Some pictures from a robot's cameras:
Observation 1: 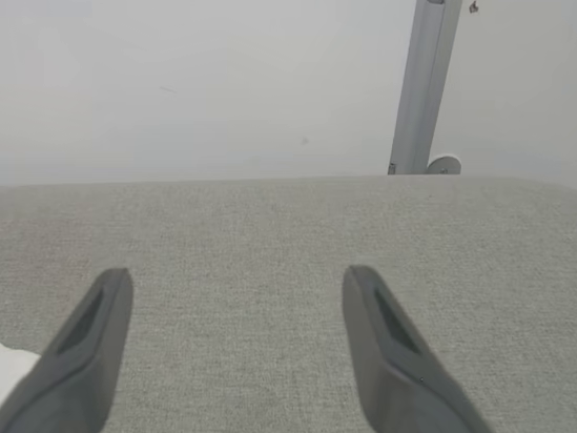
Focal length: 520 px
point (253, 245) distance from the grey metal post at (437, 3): 14.1 inches
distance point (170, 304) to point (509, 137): 19.8 inches
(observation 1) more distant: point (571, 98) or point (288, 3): Point (571, 98)
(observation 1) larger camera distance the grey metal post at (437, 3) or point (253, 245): The grey metal post at (437, 3)
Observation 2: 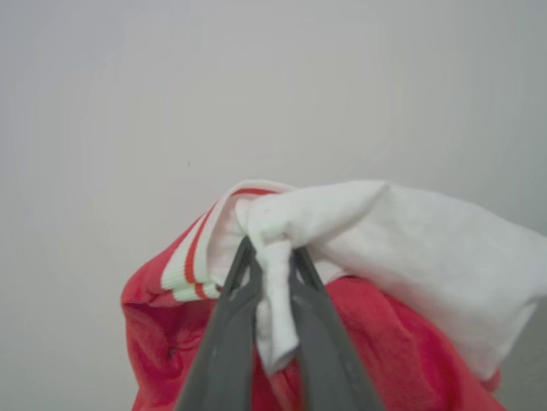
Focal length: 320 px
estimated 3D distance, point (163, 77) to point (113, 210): 7.2 inches
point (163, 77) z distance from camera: 15.0 inches
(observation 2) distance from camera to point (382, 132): 17.1 inches
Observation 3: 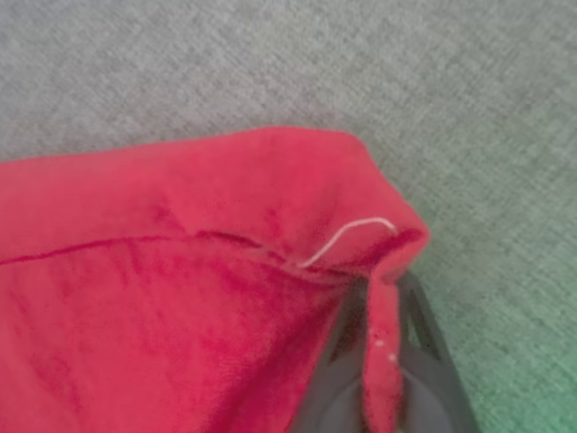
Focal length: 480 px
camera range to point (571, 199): 3.4 inches
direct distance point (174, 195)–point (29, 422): 2.5 inches
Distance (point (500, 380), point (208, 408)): 2.4 inches
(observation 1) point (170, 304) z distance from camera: 11.7 inches
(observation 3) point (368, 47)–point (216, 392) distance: 3.1 inches
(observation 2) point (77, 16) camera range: 13.5 inches
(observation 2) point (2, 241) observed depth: 16.1 inches
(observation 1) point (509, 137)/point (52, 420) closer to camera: Point (52, 420)
